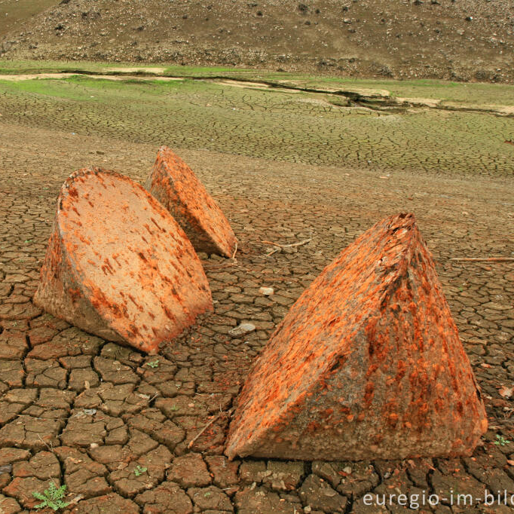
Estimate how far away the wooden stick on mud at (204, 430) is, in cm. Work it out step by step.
Endpoints: (186, 447), (231, 410)
True span ≈ 23.3 cm
Span in pixels = √((231 − 186)² + (447 − 410)²) = 58 px
Focal length ≈ 600 px
Depth = focal length × true span ÷ span in pixels = 600 × 23.3 ÷ 58 = 241.0 cm
